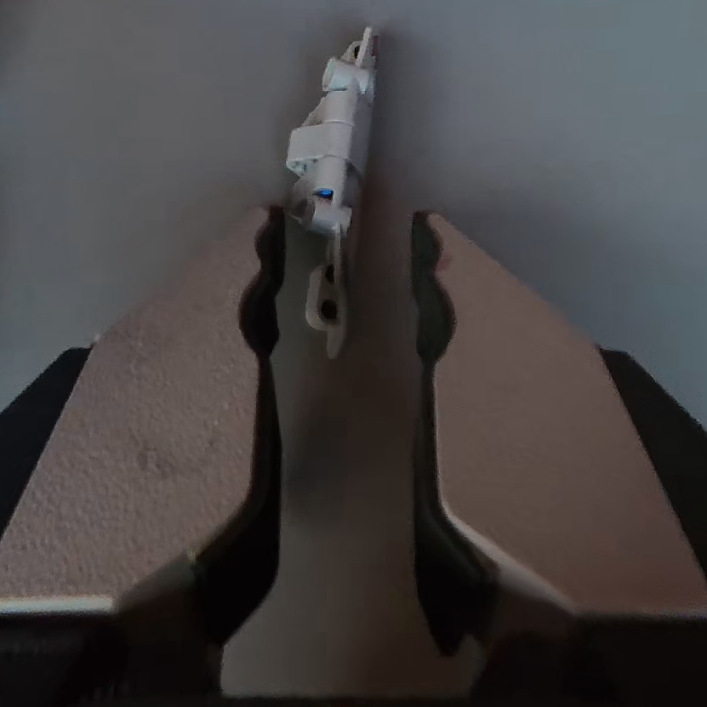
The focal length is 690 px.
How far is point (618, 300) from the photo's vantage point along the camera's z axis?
0.196 metres

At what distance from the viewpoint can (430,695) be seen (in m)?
0.162

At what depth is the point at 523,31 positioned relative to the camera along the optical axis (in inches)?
7.53

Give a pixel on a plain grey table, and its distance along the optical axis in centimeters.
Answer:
(507, 10), 18.9 centimeters

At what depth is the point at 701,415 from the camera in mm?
205

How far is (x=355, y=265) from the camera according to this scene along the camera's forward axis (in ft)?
0.533

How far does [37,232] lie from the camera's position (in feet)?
0.443

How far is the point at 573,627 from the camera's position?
6.6 cm

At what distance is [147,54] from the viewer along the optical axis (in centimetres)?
14.6

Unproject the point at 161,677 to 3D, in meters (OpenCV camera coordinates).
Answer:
(-0.016, 0.027, 0.061)
